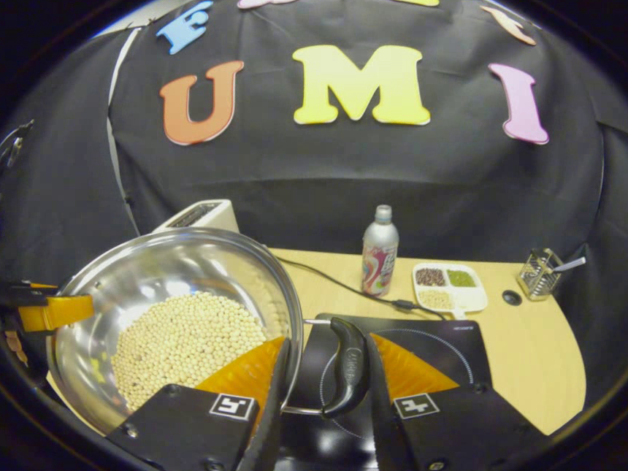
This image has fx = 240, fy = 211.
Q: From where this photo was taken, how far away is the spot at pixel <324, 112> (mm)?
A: 554 mm
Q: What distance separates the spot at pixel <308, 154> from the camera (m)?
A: 0.612 m
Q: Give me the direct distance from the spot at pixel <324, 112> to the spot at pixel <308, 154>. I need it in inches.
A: 5.7 in
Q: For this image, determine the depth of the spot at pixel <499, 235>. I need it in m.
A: 0.559 m
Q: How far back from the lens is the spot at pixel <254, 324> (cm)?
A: 21.0 cm
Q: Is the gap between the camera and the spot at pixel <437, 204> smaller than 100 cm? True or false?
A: true
